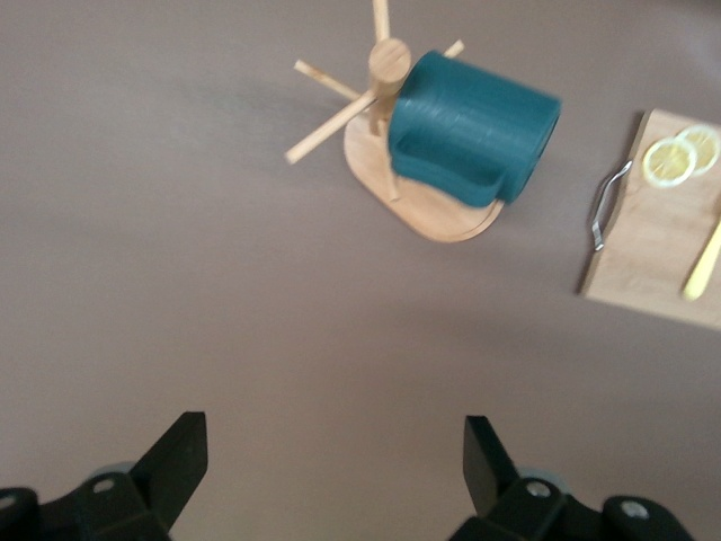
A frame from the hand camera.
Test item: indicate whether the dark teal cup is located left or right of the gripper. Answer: Right
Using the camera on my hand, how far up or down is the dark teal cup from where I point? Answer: Up by 14.2 centimetres
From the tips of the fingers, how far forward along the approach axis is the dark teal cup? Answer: 12.3 centimetres
